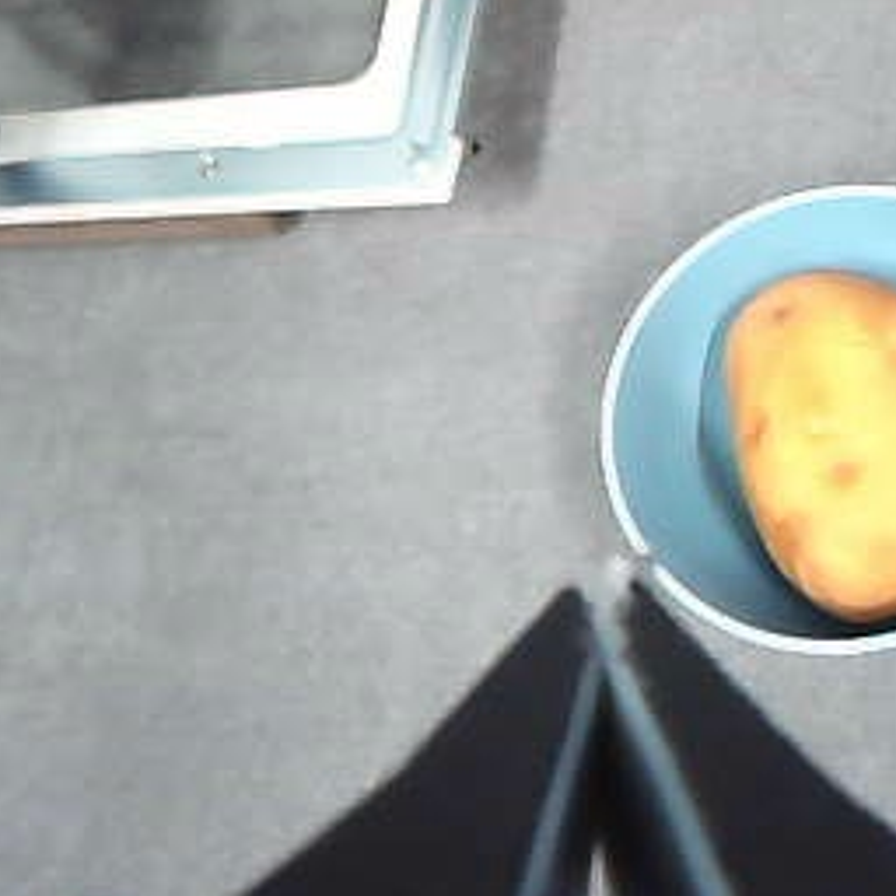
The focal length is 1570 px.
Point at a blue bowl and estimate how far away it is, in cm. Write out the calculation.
Location: (677, 425)
Edges: (847, 187), (847, 652)
Span in pixels = 652 − 187 = 465 px
Physical span ≈ 11.8 cm
Depth = focal length × physical span / span in pixels = 1570 × 11.8 / 465 = 39.8 cm
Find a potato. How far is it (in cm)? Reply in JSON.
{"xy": [862, 439], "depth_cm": 37.6}
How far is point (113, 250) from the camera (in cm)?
55.2
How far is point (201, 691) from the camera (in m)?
0.473
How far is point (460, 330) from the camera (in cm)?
49.3
